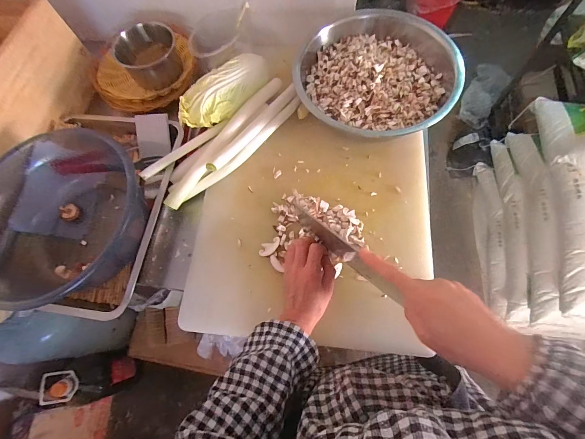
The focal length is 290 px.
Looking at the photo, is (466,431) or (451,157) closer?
(466,431)

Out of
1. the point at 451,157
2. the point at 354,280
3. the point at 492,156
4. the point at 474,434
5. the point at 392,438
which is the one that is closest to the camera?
the point at 392,438

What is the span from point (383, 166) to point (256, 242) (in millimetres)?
284

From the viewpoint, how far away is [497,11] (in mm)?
2044

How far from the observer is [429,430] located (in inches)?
7.69

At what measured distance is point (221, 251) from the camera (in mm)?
519

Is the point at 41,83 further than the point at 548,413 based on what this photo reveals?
Yes

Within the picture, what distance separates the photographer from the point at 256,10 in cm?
63.4

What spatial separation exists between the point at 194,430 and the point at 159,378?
3.835 ft

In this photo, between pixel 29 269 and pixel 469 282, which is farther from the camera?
pixel 469 282

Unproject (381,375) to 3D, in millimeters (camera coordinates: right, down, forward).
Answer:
(110, 192, 354)

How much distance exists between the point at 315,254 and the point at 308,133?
28.3 cm

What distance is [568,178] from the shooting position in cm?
88.5

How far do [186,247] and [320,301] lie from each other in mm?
273

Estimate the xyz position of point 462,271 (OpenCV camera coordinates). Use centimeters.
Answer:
(79.1, 24.3, 134.0)

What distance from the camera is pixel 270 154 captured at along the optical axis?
59.0 cm

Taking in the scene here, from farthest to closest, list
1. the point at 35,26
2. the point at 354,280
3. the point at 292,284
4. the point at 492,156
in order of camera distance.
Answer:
the point at 492,156 > the point at 35,26 > the point at 354,280 > the point at 292,284

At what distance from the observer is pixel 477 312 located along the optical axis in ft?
0.931

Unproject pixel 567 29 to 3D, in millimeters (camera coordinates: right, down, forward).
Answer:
(1077, -745, 1132)

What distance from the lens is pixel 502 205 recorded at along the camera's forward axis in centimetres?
120.9

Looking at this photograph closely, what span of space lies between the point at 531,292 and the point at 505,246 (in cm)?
23.8

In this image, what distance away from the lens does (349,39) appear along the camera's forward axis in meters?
0.617

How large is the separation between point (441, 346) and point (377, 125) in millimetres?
373
